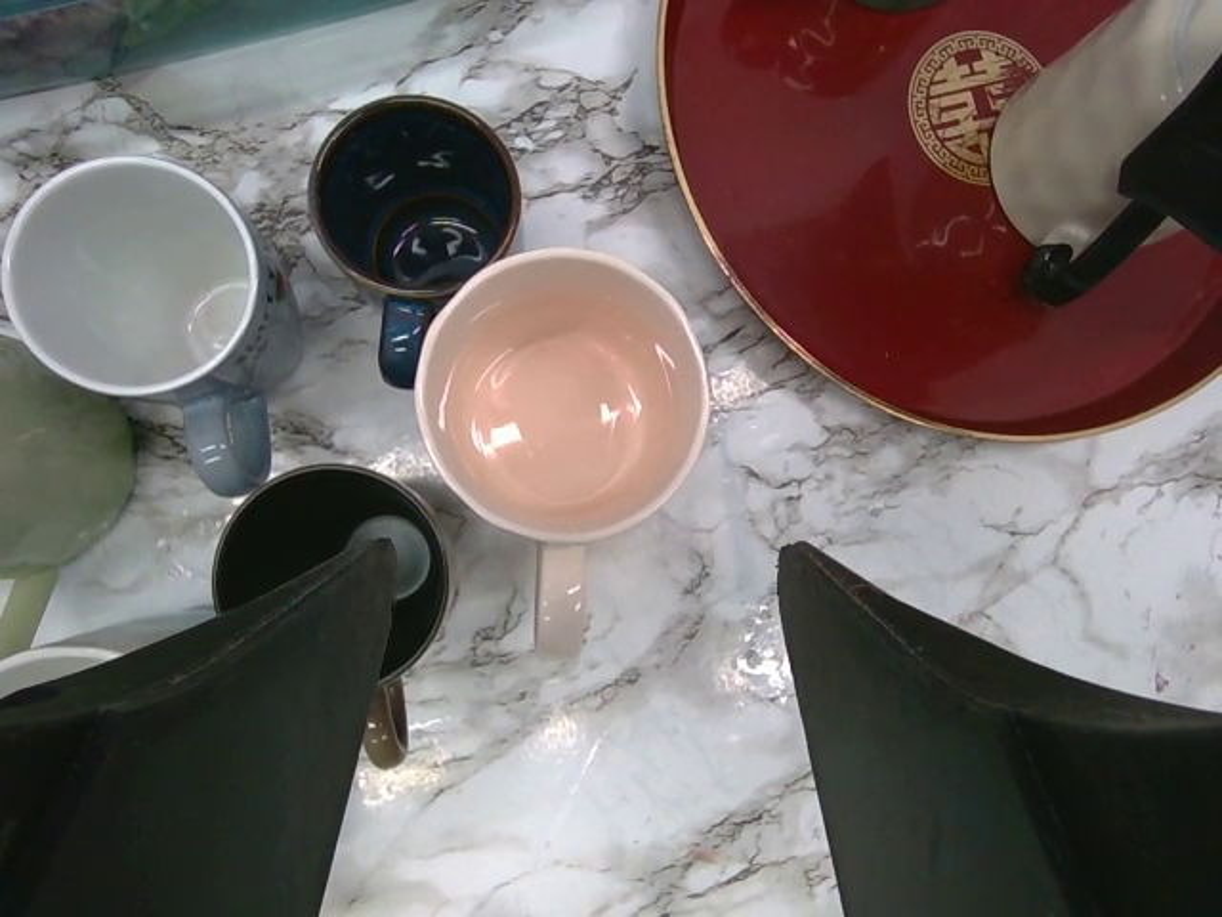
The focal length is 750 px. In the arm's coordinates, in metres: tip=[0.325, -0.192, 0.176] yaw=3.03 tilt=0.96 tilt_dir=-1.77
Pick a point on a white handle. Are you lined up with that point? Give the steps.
White handle: pixel (562, 562)
Going straight down, the gripper lands at: (563, 550)
Offset right in the picture ≈ -0.001 m
Offset up in the picture ≈ -0.003 m
Picture right, in the arm's axes = (cos(yaw), sin(yaw)) = (cos(3.03), sin(3.03)) = (-0.994, 0.111)
Picture up, in the arm's axes = (-sin(yaw), cos(yaw)) = (-0.111, -0.994)
Move = offset right × picture right + offset up × picture up = -0.001 × (-0.994, 0.111) + (-0.003) × (-0.111, -0.994) = (0.001, 0.003) m
Target = tip + move = (0.325, -0.192) + (0.001, 0.003) = (0.326, -0.189) m
Distance to move = √(0.001² + 0.003²) = 0.003 m
Lined up (within 0.02 m)? 0.003 < 0.02, so yes
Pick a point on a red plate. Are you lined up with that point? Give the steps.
Red plate: pixel (837, 190)
Going straight down, the gripper lands at: (563, 550)
Offset right in the picture ≈ 0.121 m
Offset up in the picture ≈ 0.152 m
Picture right, in the arm's axes = (cos(yaw), sin(yaw)) = (cos(3.03), sin(3.03)) = (-0.994, 0.111)
Picture up, in the arm's axes = (-sin(yaw), cos(yaw)) = (-0.111, -0.994)
Move = offset right × picture right + offset up × picture up = 0.121 × (-0.994, 0.111) + 0.152 × (-0.111, -0.994) = (-0.137, -0.138) m
Target = tip + move = (0.325, -0.192) + (-0.137, -0.138) = (0.188, -0.330) m
Distance to move = √((-0.137)² + (-0.138)²) = 0.194 m
Lined up (within 0.02 m)? 0.194 ≥ 0.02, so no
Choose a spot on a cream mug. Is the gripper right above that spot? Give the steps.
Cream mug: pixel (562, 383)
Going straight down, the gripper lands at: (563, 550)
Offset right in the picture ≈ 0.003 m
Offset up in the picture ≈ 0.067 m
Picture right, in the arm's axes = (cos(yaw), sin(yaw)) = (cos(3.03), sin(3.03)) = (-0.994, 0.111)
Picture up, in the arm's axes = (-sin(yaw), cos(yaw)) = (-0.111, -0.994)
Move = offset right × picture right + offset up × picture up = 0.003 × (-0.994, 0.111) + 0.067 × (-0.111, -0.994) = (-0.010, -0.066) m
Target = tip + move = (0.325, -0.192) + (-0.010, -0.066) = (0.315, -0.258) m
Distance to move = √((-0.010)² + (-0.066)²) = 0.067 m
Lined up (within 0.02 m)? 0.067 ≥ 0.02, so no
